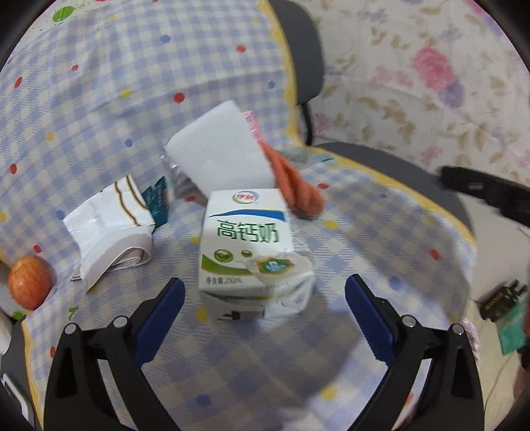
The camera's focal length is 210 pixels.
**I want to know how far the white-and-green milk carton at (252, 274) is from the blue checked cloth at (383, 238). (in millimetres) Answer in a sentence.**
The straight-line distance between the white-and-green milk carton at (252, 274) and the blue checked cloth at (383, 238) is 148 mm.

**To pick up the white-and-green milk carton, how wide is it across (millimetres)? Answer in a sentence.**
The true width of the white-and-green milk carton is 66 mm.

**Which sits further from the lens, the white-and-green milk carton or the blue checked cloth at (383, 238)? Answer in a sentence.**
When the blue checked cloth at (383, 238) and the white-and-green milk carton are compared by camera distance, the farther is the blue checked cloth.

